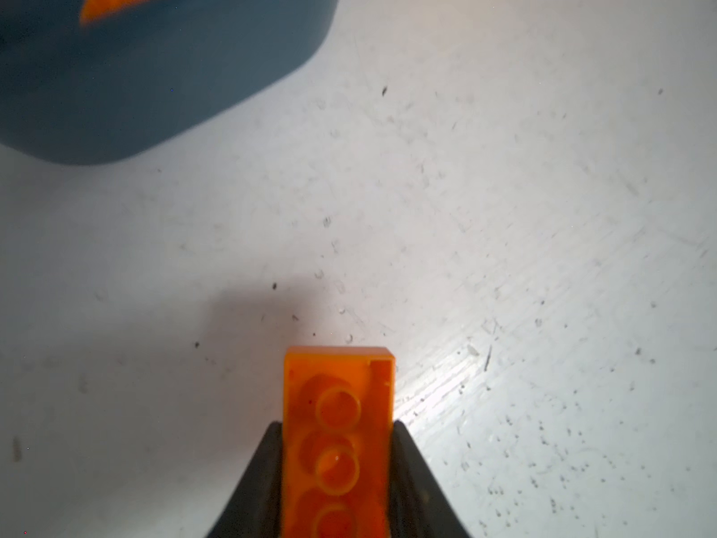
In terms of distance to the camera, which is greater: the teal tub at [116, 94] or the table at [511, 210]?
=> The table
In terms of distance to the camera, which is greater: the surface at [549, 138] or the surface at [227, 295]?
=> The surface at [549, 138]
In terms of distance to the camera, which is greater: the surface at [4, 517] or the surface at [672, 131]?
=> The surface at [672, 131]
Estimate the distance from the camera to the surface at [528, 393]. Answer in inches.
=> About 5.9 in
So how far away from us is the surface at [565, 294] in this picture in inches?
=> About 6.3 in
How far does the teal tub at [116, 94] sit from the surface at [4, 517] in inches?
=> About 5.5 in
